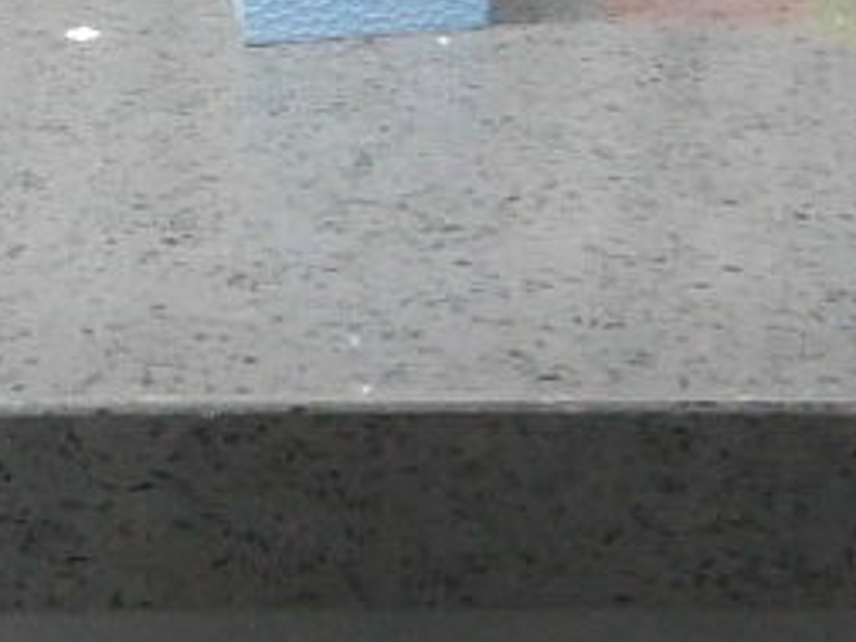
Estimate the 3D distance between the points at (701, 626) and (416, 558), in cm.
6.2
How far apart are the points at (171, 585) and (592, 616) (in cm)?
7.7
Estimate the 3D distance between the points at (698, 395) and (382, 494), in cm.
5.1
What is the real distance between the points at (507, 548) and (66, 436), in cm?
7.1
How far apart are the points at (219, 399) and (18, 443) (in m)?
0.03
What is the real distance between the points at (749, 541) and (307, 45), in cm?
17.4
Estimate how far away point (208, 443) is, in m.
0.26
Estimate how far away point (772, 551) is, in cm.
26.5
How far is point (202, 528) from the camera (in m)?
0.26
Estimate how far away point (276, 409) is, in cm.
25.6
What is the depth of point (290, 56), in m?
0.39
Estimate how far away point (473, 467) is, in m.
0.26
